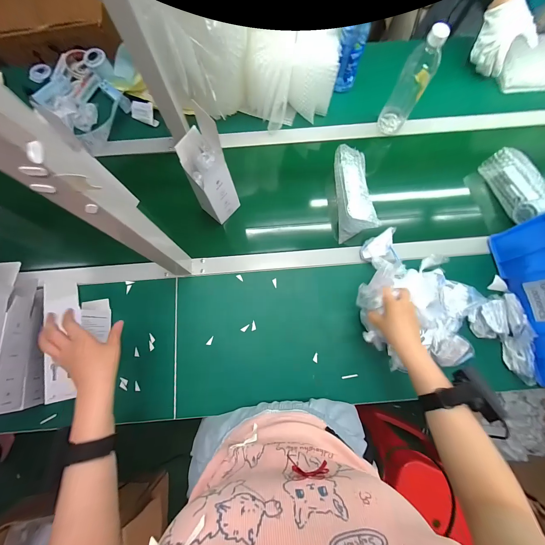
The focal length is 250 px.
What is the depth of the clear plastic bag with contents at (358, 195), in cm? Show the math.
Edge pixels: (344, 144), (349, 239)
True size ≈ 22.7 cm
Size in the image = √((349 − 344)² + (239 − 144)²) = 95 px
Depth = focal length × true size ÷ size in the image = 250 × 22.7 ÷ 95 = 59.7 cm
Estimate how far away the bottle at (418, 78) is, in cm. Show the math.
Edge pixels: (443, 22), (387, 135)
True size ≈ 28.8 cm
Size in the image = √((443 − 387)² + (135 − 22)²) = 126 px
Depth = focal length × true size ÷ size in the image = 250 × 28.8 ÷ 126 = 57.1 cm
